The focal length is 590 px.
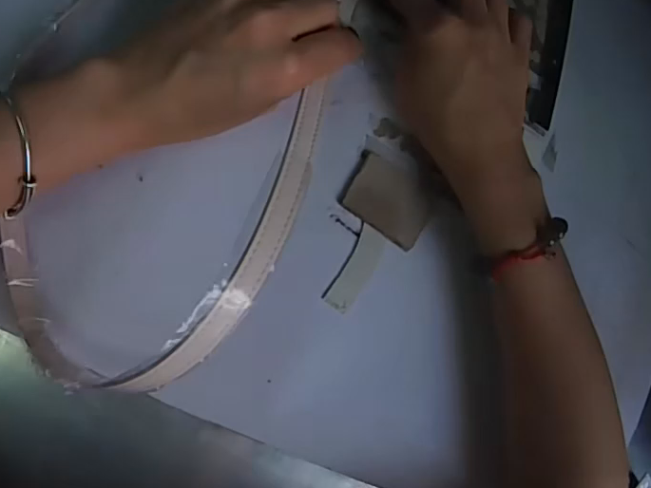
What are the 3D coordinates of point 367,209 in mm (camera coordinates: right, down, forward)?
(24, -19, 329)

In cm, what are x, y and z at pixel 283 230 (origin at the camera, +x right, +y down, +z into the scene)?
(-1.7, -0.5, 23.5)

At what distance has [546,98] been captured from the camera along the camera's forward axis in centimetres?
36.0

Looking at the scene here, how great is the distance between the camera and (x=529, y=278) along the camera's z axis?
0.952ft

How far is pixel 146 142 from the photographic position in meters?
0.27

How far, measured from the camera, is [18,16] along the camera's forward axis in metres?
0.28

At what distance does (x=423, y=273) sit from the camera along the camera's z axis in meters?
0.34

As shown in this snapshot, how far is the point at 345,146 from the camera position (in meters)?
0.33

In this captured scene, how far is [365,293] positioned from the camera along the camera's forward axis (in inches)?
12.76

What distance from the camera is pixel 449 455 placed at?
0.34 m

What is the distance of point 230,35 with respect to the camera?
9.61 inches
